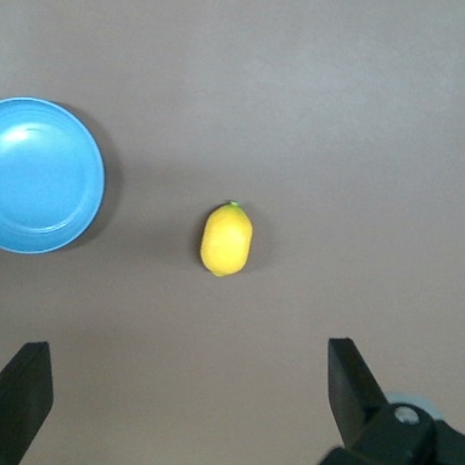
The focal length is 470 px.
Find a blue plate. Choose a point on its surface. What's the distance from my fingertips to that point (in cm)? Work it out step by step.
Where the fingertips would meet: at (191, 346), depth ~ 16.4 cm
Blue plate: at (26, 161), depth ~ 61.3 cm
Ahead = object depth - fingertip depth = 61.3 - 16.4 = 44.9 cm
Right of the fingertips ~ -24.5 cm
Down from the fingertips ~ -7.7 cm
Total distance = sqrt(ahead**2 + right**2 + down**2) = sqrt(44.9**2 + (-24.5)**2 + (-7.7)**2) = 51.7 cm
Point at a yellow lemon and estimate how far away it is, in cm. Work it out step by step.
Pixel: (225, 245)
Edge pixels: (220, 276), (233, 201)
Size in pixels = sqrt((233 - 220)**2 + (276 - 201)**2) = 76 px
Physical size ~ 9.2 cm
Depth = focal length * physical size / size in pixels = 470 * 9.2 / 76 = 56.9 cm
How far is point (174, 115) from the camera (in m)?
0.603
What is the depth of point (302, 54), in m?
0.587
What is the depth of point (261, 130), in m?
0.601
